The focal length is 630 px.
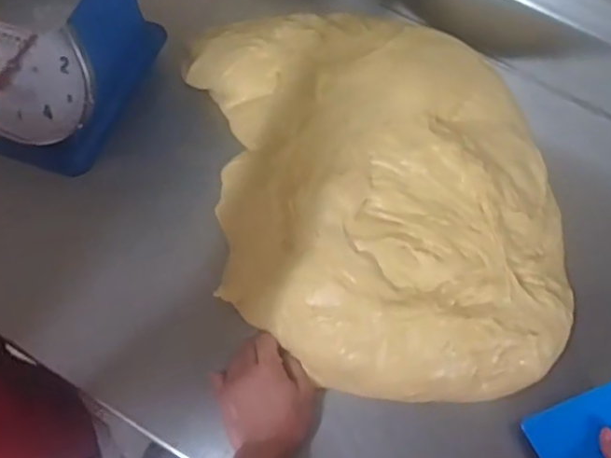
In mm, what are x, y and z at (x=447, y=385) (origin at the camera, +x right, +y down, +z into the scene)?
(150, 161, 662)

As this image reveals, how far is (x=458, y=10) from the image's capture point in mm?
823

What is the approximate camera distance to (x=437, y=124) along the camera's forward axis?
745 mm

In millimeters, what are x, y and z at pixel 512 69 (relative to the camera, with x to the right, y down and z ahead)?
(292, -224, 848)

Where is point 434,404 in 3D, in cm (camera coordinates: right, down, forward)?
(14.3, 18.8, 69.4)

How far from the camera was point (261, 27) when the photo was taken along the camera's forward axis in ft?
2.842

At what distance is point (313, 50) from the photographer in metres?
0.811

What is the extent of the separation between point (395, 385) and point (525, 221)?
0.243m

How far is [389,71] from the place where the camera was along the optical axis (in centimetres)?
77.5

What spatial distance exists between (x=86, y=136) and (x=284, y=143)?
0.859ft

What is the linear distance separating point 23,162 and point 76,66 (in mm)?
133

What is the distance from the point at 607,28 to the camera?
2.415ft

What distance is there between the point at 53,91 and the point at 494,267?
1.802 feet

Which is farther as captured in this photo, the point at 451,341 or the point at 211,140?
the point at 211,140

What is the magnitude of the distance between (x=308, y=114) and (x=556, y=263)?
13.56 inches

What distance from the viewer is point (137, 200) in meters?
0.922

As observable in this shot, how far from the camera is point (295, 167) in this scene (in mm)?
717

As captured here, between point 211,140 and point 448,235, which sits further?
point 211,140

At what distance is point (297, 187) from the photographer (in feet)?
2.329

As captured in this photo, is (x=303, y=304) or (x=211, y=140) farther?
(x=211, y=140)

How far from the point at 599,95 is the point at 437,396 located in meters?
0.461
